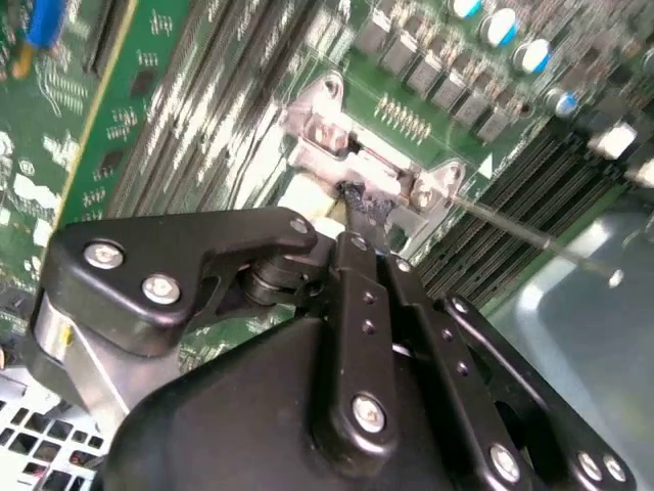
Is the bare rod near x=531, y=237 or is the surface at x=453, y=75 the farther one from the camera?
bare rod near x=531, y=237
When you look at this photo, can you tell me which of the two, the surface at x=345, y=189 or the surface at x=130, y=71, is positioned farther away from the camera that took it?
surface at x=345, y=189
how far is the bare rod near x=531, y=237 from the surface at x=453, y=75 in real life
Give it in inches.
3.1
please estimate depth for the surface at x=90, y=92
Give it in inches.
5.5
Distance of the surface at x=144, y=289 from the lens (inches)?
2.6
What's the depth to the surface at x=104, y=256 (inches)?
2.7
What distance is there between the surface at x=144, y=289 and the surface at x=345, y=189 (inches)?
3.7
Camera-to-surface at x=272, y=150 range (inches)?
5.8
